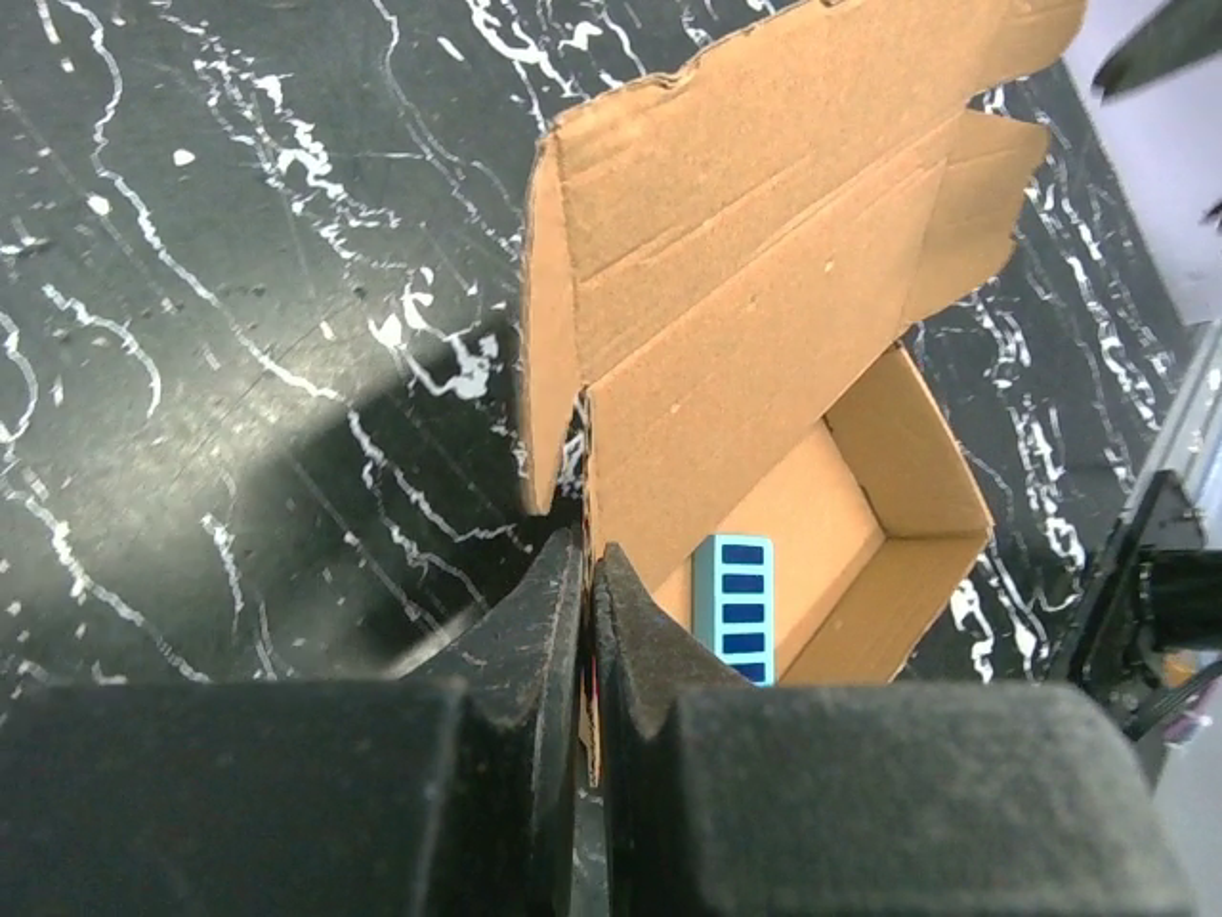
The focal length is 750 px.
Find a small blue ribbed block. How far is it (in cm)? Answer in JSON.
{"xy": [732, 564], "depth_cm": 28.1}
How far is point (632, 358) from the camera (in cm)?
14.4
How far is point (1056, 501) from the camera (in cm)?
44.3
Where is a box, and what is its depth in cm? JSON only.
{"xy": [749, 218], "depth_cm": 15.0}
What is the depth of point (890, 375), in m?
0.299
